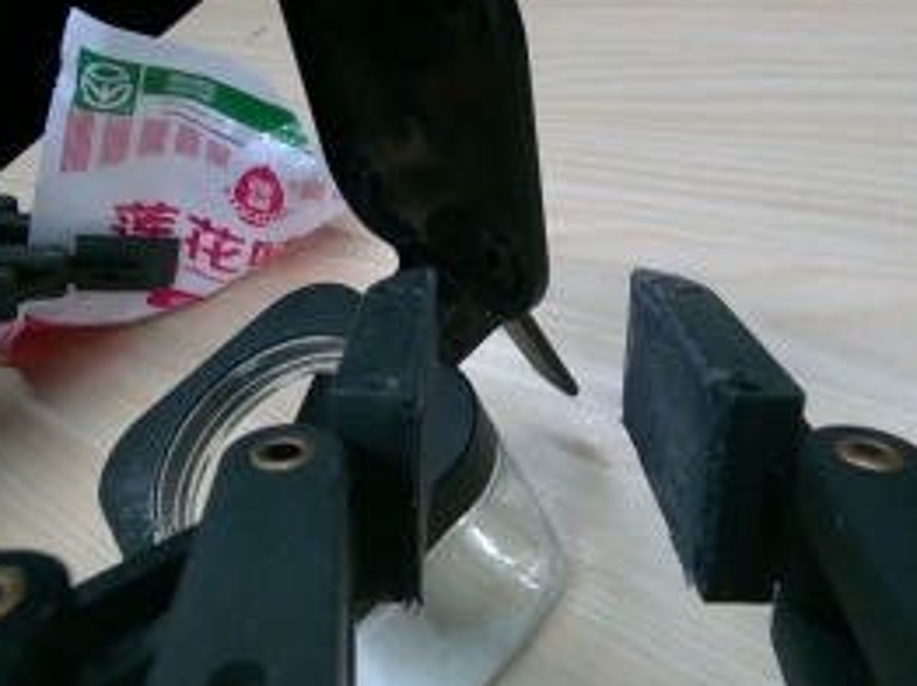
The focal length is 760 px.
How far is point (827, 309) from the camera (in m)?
0.231
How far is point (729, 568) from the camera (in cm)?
7.8
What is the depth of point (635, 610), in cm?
19.2
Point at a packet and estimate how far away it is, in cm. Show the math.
Pixel: (183, 159)
Opposite edges: (39, 175), (313, 229)
Apparent span = √((313 − 39)² + (229 − 175)²) = 279 px
Real span ≈ 10.3 cm
Distance from the camera = focal length × real span / apparent span = 760 × 10.3 / 279 = 28.1 cm
